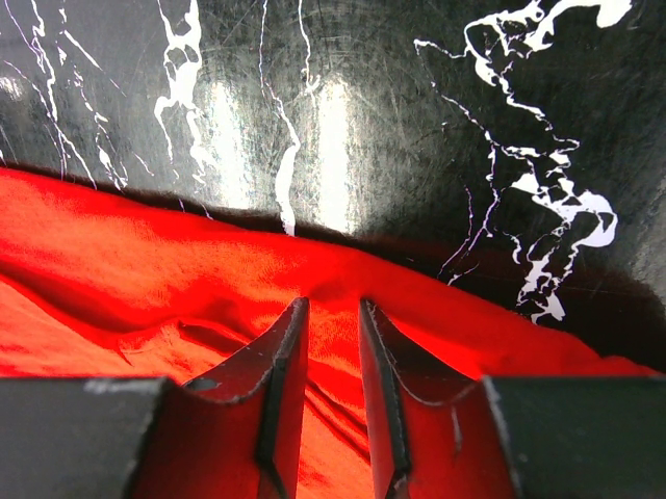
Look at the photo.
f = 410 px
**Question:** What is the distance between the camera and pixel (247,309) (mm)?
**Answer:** 180 mm.

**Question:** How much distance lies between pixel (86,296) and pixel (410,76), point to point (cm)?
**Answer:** 22.0 cm.

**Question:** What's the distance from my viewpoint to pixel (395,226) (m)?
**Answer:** 0.139 m.

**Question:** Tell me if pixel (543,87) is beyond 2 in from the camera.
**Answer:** Yes.

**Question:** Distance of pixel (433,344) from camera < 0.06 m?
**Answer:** No.

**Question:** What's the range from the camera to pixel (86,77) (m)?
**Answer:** 0.162 m.

